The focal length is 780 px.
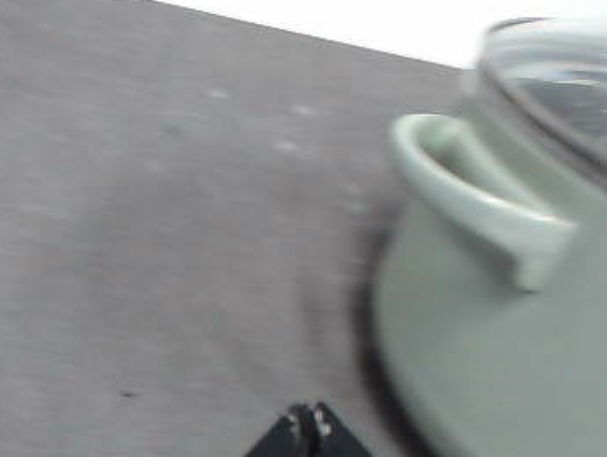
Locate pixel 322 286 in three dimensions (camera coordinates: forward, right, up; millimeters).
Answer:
(402, 10, -30)

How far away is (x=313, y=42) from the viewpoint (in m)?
0.784

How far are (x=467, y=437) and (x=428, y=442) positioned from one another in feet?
0.161

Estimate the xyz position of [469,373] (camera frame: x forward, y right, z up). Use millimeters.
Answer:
(268, 57, -50)

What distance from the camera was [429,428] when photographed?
29.0cm

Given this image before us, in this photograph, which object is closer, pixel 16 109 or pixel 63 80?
pixel 16 109

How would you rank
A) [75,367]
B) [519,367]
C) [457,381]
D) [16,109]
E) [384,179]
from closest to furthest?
[519,367] < [457,381] < [75,367] < [16,109] < [384,179]

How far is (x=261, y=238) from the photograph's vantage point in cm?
43.0

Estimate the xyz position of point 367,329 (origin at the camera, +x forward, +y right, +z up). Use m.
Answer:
(0.378, 0.031, -0.049)

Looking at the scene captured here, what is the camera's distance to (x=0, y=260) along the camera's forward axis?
1.173 ft

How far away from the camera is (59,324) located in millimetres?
329

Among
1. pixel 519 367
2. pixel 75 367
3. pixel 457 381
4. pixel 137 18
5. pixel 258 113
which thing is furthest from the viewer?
pixel 137 18

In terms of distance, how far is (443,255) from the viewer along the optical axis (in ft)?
0.910

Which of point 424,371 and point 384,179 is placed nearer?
point 424,371

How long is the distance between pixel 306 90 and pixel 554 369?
1.471 ft

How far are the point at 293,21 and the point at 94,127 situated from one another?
0.357 m

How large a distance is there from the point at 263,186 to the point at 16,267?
0.173 m

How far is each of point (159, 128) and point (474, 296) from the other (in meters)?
0.315

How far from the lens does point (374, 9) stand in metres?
0.807

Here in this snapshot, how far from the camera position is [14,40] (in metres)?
0.598

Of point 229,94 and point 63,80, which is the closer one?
point 63,80

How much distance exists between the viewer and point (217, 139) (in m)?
0.530

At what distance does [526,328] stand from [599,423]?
0.035 m
